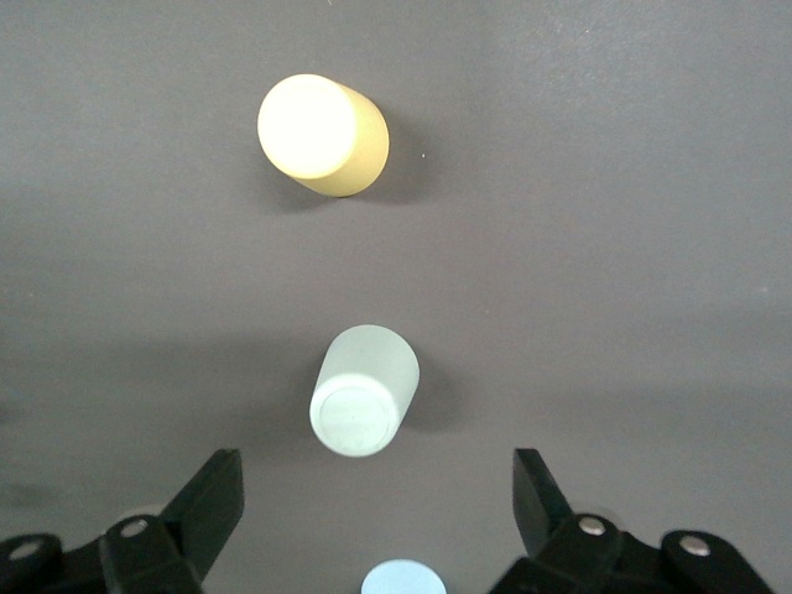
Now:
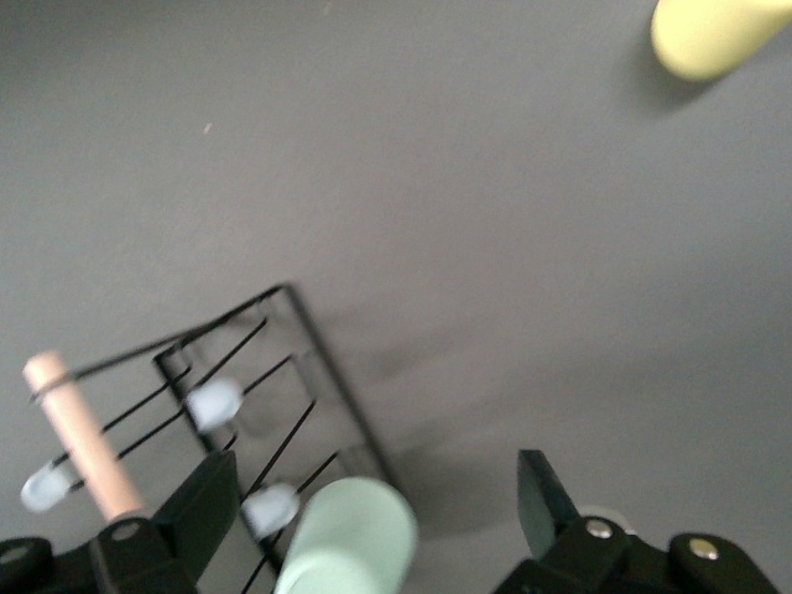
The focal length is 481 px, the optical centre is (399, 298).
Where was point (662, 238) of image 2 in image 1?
[242, 323]
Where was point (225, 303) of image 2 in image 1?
out of view
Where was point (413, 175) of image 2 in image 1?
[33, 176]
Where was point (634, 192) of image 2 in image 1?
[228, 274]
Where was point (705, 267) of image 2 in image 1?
[272, 363]
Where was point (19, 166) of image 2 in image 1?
out of view
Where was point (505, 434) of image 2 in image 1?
[65, 438]
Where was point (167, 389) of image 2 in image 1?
out of view
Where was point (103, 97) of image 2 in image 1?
out of view
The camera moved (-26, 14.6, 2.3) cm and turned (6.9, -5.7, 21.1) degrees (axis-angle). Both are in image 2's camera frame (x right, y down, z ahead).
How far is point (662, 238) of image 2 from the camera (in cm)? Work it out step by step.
In image 1: (242, 323)
Lens distortion: small
Corrected for the turn = (242, 323) rotated by (-6.9, 5.7, -21.1) degrees = (320, 425)
Shift in x = 320 − 662 = -342 px
Pixels from centre = 320 − 399 = -79 px
Depth = (focal length × move right − pixels from centre × move ahead) ÷ shift = (481 × (-26) − (-79) × 2.3) ÷ (-342) = (-12506 − (-181.7)) ÷ (-342) = -12324.3 ÷ (-342) = 36.0 cm
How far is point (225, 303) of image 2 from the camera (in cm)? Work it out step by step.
In image 1: out of view, so can't triangulate
Depth ≈ 39.4 cm
